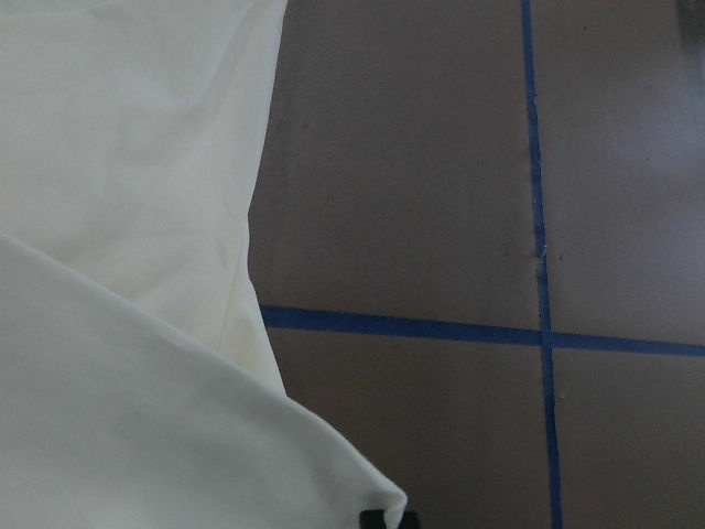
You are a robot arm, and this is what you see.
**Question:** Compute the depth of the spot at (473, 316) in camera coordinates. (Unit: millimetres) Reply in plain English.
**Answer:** Along the camera's viewing axis, the spot at (473, 316) is 303 millimetres out.

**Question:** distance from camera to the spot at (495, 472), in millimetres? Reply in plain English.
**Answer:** The spot at (495, 472) lies at roughly 291 millimetres from the camera.

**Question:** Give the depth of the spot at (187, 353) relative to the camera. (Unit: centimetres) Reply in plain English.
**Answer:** Looking through the camera, the spot at (187, 353) is about 18.1 centimetres away.

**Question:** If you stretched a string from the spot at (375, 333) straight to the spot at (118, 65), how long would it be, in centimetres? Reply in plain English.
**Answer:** The vector from the spot at (375, 333) to the spot at (118, 65) has a length of 16.9 centimetres.

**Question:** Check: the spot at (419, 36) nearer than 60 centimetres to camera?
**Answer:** yes

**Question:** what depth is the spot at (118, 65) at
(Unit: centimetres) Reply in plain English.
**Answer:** The range from the camera to the spot at (118, 65) is 21.4 centimetres.

